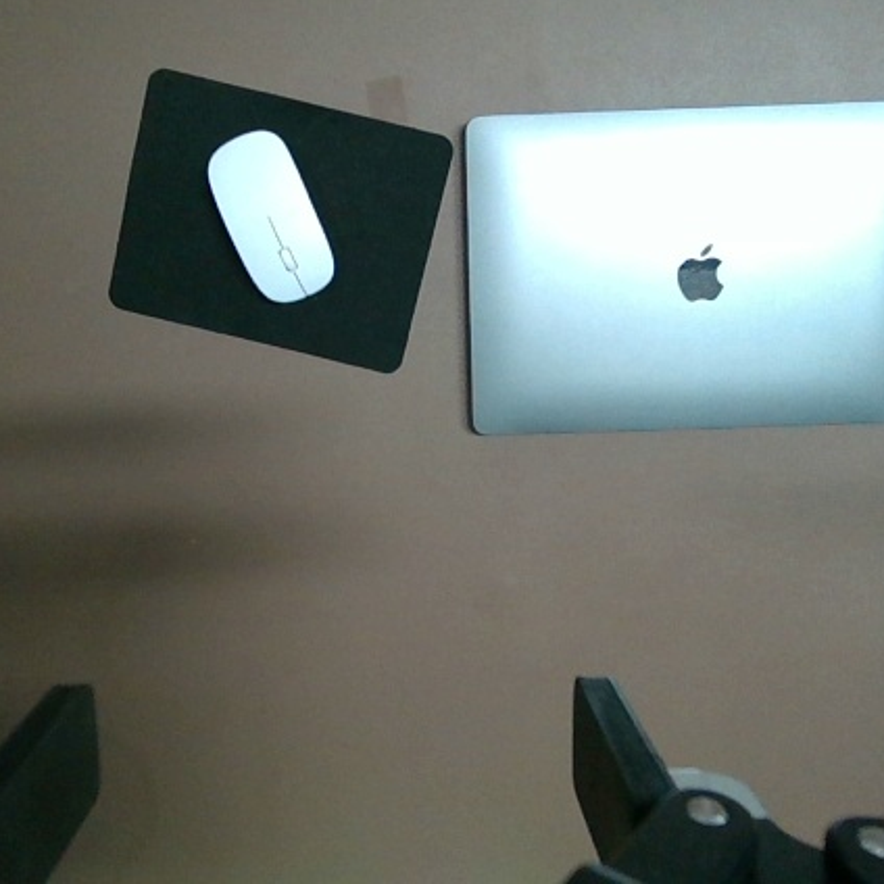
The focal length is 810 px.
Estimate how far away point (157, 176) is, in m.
0.537
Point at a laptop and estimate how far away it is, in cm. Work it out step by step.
Pixel: (682, 267)
Edges: (698, 110), (709, 426)
Apparent size = √((709 - 698)² + (426 - 110)²) = 316 px
True size ≈ 20.9 cm
Distance = focal length · true size / apparent size = 810 · 20.9 / 316 = 53.6 cm
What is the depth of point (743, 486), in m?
0.561
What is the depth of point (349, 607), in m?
0.582
